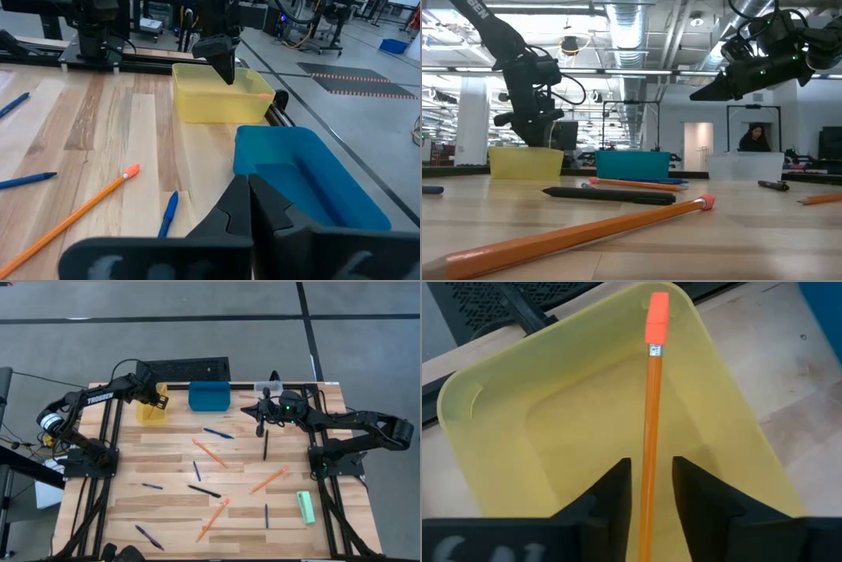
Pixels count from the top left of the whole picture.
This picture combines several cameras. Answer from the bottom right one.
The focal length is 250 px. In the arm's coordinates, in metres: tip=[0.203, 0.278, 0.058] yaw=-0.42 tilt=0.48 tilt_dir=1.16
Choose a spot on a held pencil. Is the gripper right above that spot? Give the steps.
Held pencil: at (650, 429)
Going straight down, the gripper lands at: (648, 467)
Offset right in the image: about 0.001 m
Offset up in the image: about 0.018 m
Image right, in the arm's axes = (cos(yaw), sin(yaw)) = (cos(-0.42), sin(-0.42)) = (0.913, -0.408)
Image up, in the arm's axes = (-sin(yaw), cos(yaw)) = (0.408, 0.913)
Move = offset right * image right + offset up * image up = 0.001 * (0.913, -0.408) + 0.018 * (0.408, 0.913) = (0.008, 0.016) m
Goal = tip + move = (0.203, 0.278) + (0.008, 0.016) = (0.211, 0.294) m
Length of the move = sqrt(0.008^2 + 0.016^2) = 0.018 m
Lined up (within 0.02 m)? 0.018 < 0.02, so yes
